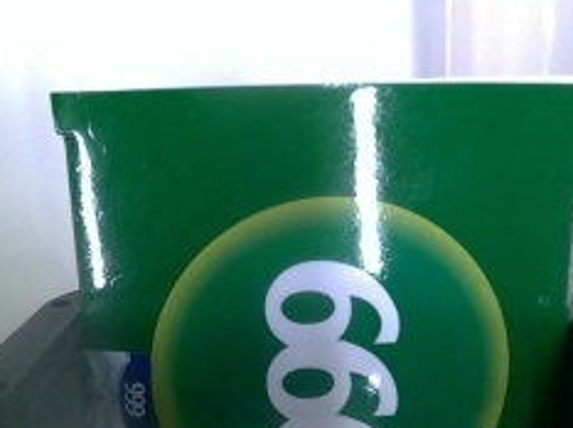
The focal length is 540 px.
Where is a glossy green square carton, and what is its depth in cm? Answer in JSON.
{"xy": [325, 227], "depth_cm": 7.6}
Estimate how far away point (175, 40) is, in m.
0.228
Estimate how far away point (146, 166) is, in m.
0.076
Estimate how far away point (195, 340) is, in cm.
8.0
